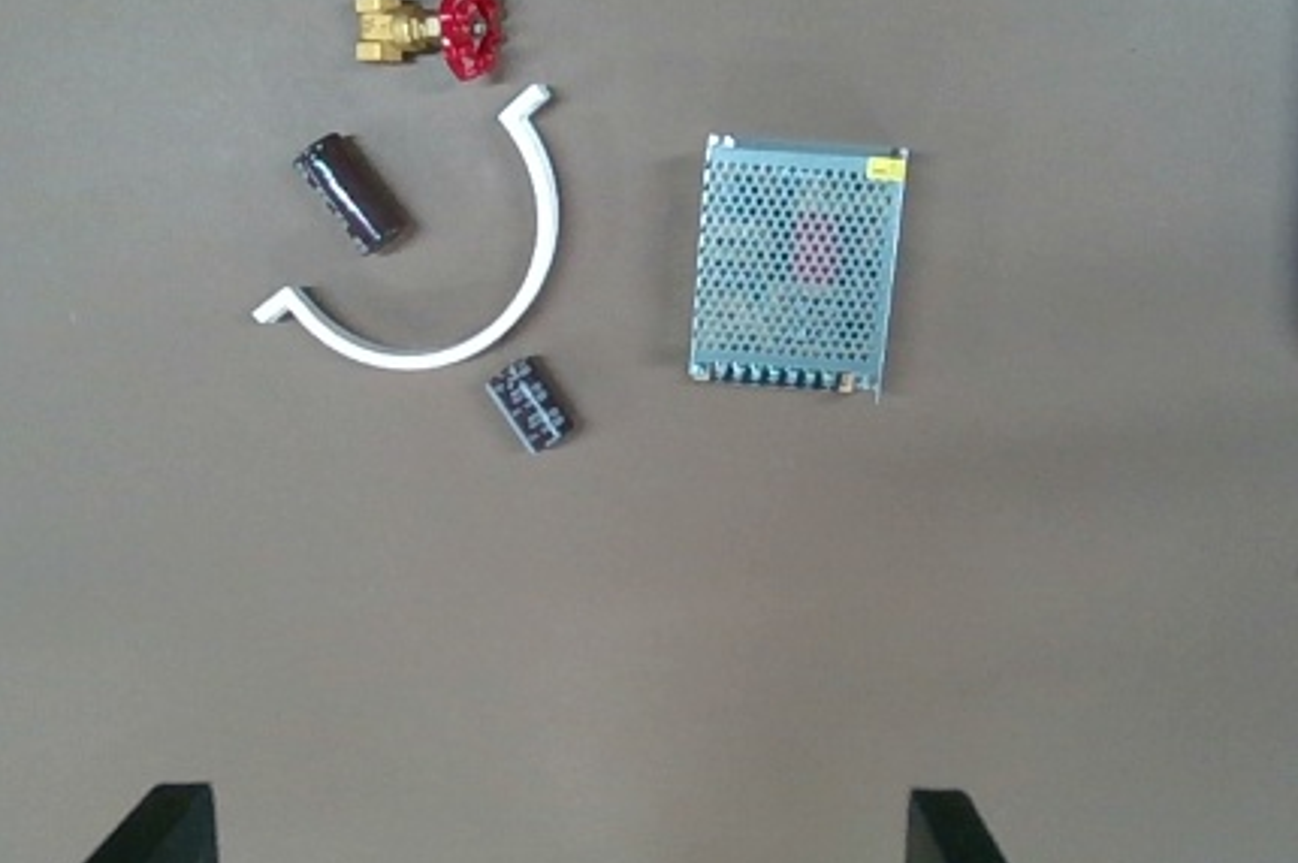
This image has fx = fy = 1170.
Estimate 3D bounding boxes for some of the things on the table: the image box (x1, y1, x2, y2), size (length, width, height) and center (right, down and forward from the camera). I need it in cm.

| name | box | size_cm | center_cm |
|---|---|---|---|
| black cylindrical capacitor | [293, 133, 411, 253] | [6.5, 2.9, 2.4] | [-15.5, -12.6, 62.0] |

